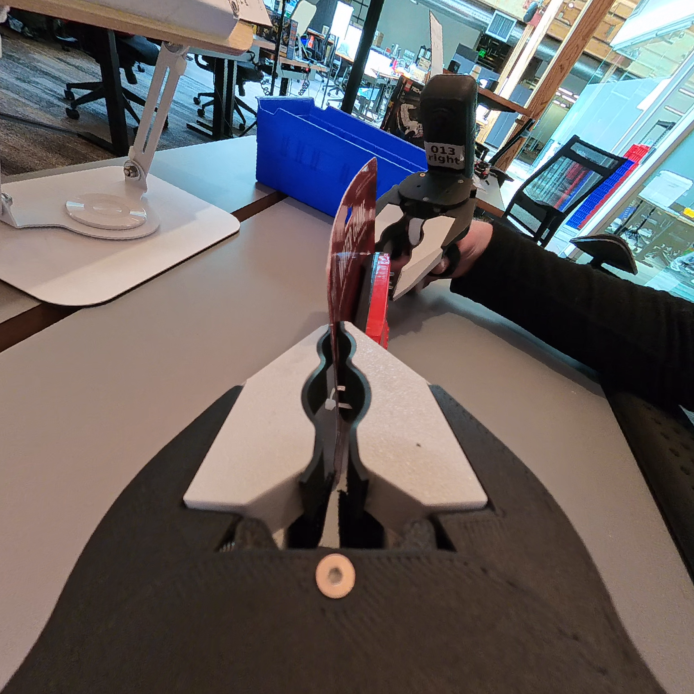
What depth does the camera see pixel (156, 137) at?
Approx. 31.7 cm.

Which one is closer to the lens, pixel (148, 2) or pixel (603, 164), in this image?
Pixel (148, 2).

How far into the scene is pixel (345, 462), counting from the camera?
Approx. 21.0 cm.

Estimate the camera's range to pixel (135, 489).
Approx. 6.4 cm.

what's the real distance pixel (148, 2) to pixel (619, 142)
Approx. 565.8 cm.

Which sits in front relative to the camera, pixel (545, 182) or pixel (619, 142)?
Pixel (545, 182).

